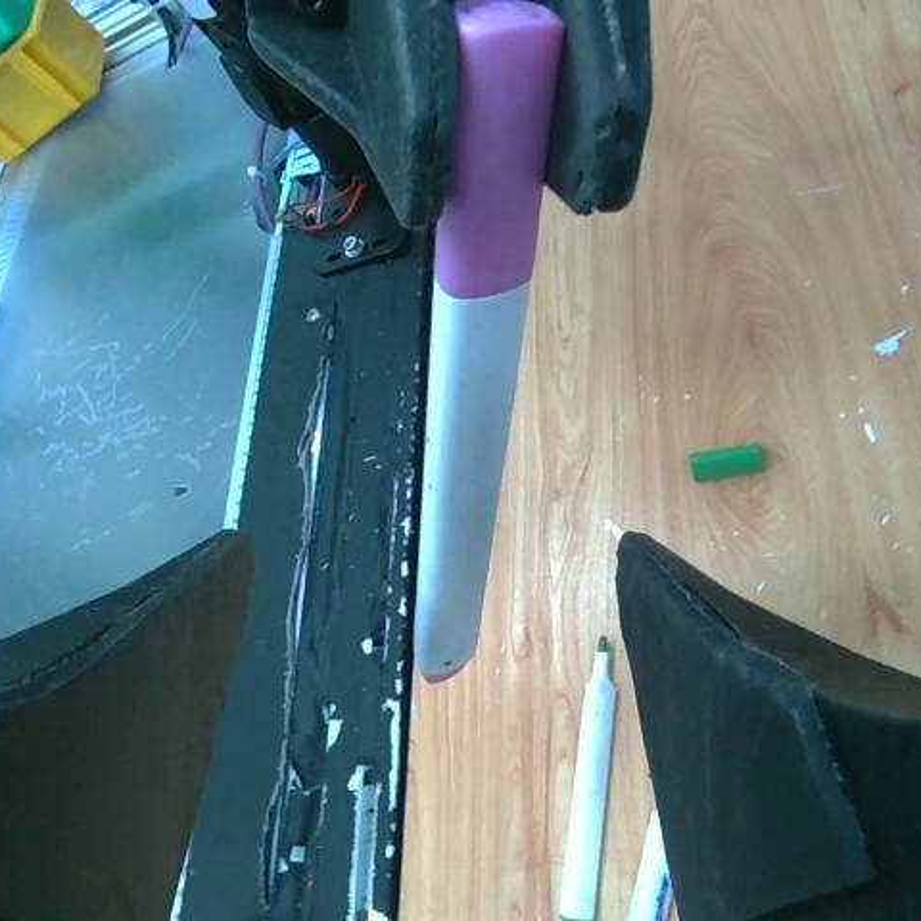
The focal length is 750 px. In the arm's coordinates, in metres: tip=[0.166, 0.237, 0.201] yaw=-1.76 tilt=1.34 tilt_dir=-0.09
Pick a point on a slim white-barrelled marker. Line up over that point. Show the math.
Slim white-barrelled marker: pixel (511, 39)
Going straight down, the gripper lands at: (640, 691)
Error right in the picture ≈ 0.049 m (measured in the arm's xy plane; from this camera angle, the point appears left of the landing spot)
Error up in the picture ≈ 0.020 m
Picture right, in the arm's axes = (cos(yaw), sin(yaw)) = (cos(-1.76), sin(-1.76)) = (-0.188, -0.982)
Picture up, in the arm's axes = (-sin(yaw), cos(yaw)) = (0.982, -0.188)
Move = error right * picture right + error up * picture up = 0.049 * (-0.188, -0.982) + 0.020 * (0.982, -0.188) = (0.010, -0.052) m
New position = tip + move = (0.166, 0.237) + (0.010, -0.052) = (0.176, 0.185) m
Distance to move = sqrt(0.010^2 + (-0.052)^2) = 0.053 m
Already lined up (within 0.02 m)? 0.053 >= 0.02, so no
